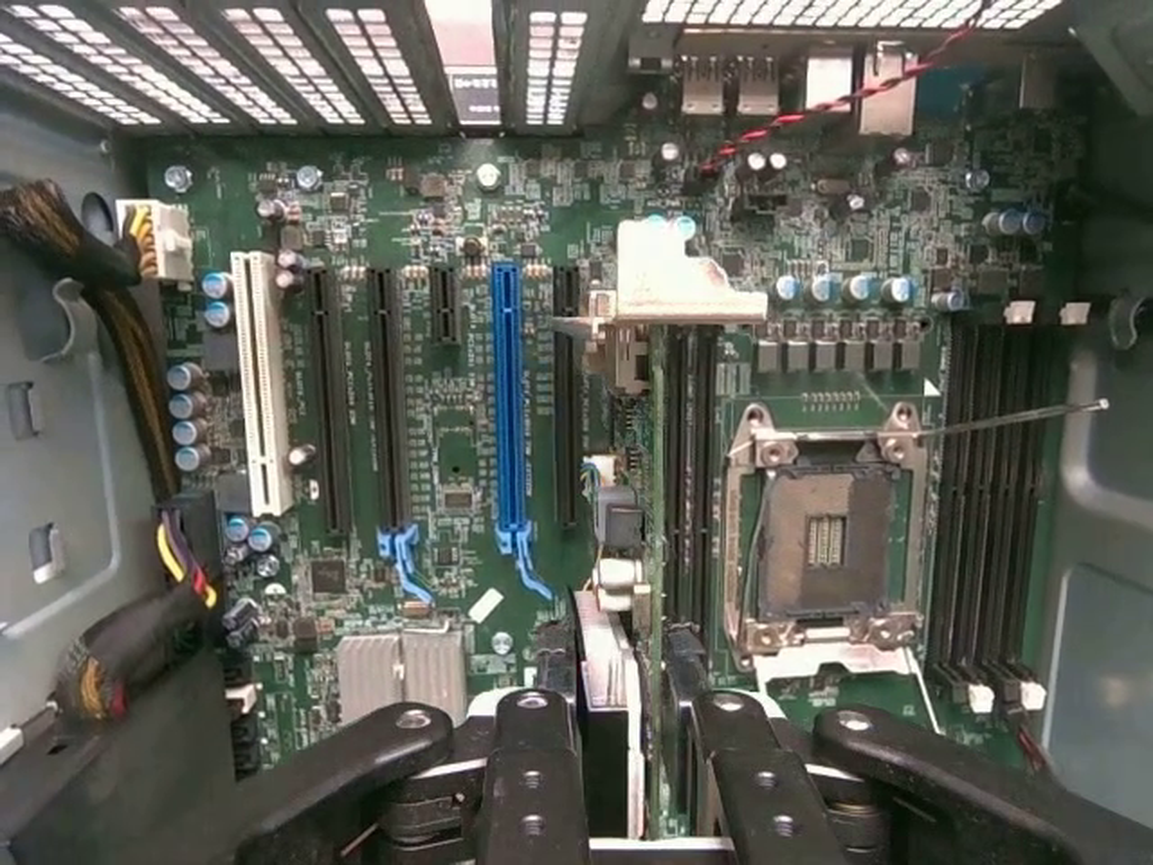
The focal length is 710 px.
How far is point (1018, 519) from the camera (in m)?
0.266
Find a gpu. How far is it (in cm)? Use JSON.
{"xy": [611, 658], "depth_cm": 13.6}
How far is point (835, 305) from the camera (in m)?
0.251
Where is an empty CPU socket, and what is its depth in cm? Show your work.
Pixel: (818, 541)
Opposite edges: (828, 469), (828, 615)
Size in the image = 615 - 469 = 146 px
Actual size ~ 5.6 cm
Depth = focal length * actual size / size in the image = 710 * 5.6 / 146 = 27.2 cm
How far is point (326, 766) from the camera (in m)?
0.089
